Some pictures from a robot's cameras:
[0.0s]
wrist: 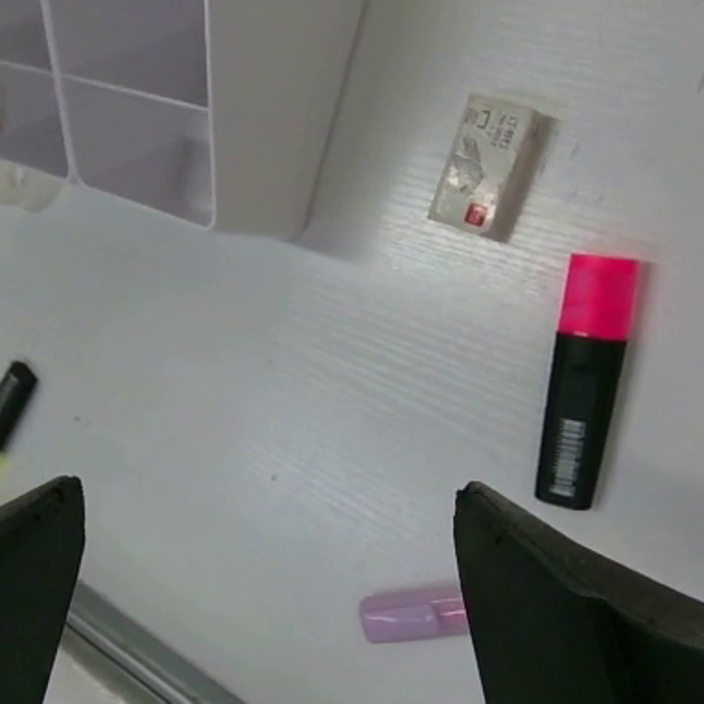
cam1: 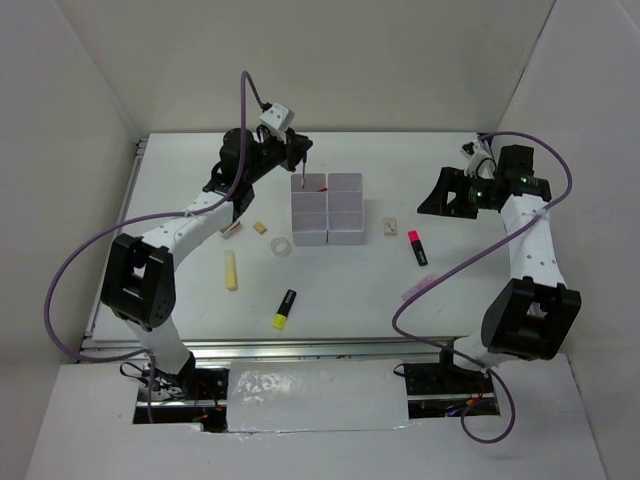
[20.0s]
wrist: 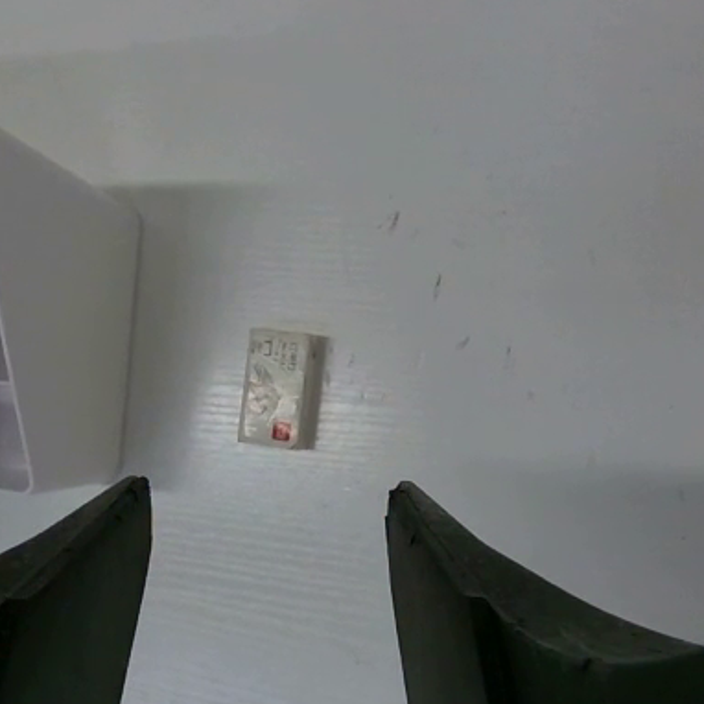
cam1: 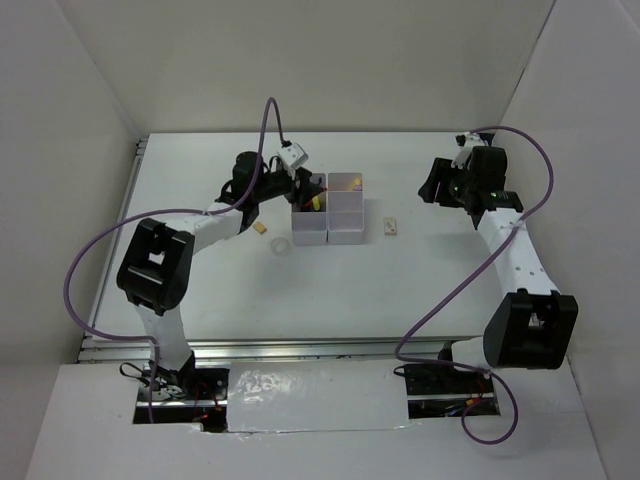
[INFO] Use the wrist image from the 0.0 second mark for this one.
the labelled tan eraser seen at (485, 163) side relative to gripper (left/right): right
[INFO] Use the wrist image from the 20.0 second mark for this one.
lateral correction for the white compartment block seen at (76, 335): left
